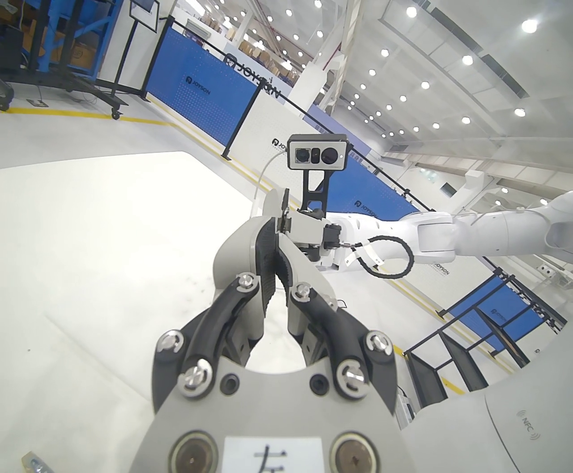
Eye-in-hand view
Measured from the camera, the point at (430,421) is 34 cm away.
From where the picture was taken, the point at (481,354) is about 319 cm away.
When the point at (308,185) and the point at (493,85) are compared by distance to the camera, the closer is the point at (308,185).
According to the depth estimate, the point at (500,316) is 319 cm from the camera.
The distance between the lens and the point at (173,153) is 65 cm.
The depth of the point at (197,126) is 305 cm.
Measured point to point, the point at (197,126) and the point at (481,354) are 564 cm apart.
